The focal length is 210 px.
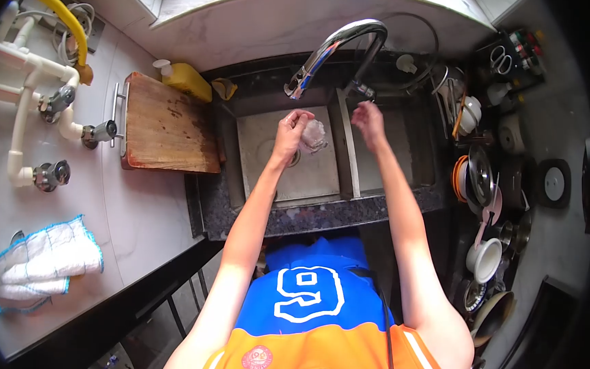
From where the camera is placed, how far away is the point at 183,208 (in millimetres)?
579

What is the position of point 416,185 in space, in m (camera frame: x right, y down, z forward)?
(0.536, 0.003, 0.818)

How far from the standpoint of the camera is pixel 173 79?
456 mm

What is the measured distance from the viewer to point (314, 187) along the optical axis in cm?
88.0

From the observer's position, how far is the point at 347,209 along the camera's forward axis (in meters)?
0.679

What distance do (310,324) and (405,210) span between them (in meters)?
0.295

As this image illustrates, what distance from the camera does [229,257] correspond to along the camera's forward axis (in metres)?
0.380

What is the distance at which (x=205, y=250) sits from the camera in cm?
69.5

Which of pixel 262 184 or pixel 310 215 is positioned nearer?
pixel 262 184

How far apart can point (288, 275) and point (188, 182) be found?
438 mm

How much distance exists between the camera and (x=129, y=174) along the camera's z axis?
34.7 cm

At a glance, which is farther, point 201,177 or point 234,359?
point 201,177

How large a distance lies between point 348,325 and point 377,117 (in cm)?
44.9

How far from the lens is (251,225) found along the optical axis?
1.330 feet

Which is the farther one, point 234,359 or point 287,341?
point 287,341

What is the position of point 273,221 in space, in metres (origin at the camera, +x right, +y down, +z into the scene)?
(-0.070, 0.120, 0.676)

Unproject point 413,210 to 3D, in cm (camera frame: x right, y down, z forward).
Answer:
(25.4, 5.5, 39.5)

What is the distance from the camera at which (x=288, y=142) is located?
1.377ft

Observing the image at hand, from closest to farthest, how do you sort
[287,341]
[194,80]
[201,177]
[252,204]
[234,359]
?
[234,359] → [287,341] → [252,204] → [194,80] → [201,177]

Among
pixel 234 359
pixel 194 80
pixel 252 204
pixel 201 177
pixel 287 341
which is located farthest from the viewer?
pixel 201 177

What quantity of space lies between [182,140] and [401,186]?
1.789ft

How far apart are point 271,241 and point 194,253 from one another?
14.17 inches

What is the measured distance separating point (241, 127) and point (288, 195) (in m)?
0.361
